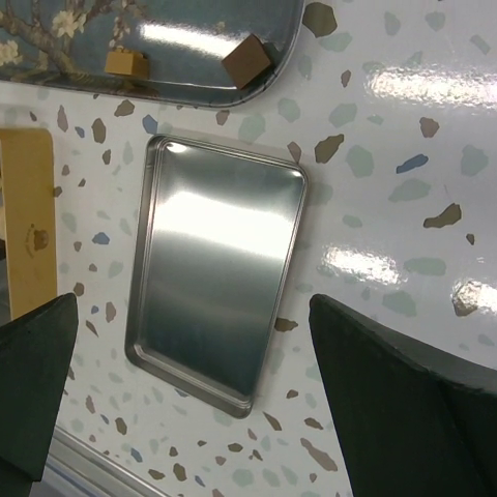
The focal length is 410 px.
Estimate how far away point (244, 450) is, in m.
0.327
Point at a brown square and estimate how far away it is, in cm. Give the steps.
Pixel: (246, 61)
Opposite edges: (229, 75), (263, 47)
Span in pixels = sqrt((263 - 229)^2 + (75 - 47)^2) = 44 px
Physical span: about 2.3 cm
Depth = focal length * physical span / span in pixels = 410 * 2.3 / 44 = 21.4 cm
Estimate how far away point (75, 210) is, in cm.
35.5
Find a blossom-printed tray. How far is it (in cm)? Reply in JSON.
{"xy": [49, 41], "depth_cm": 31.6}
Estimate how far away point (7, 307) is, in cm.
43.3
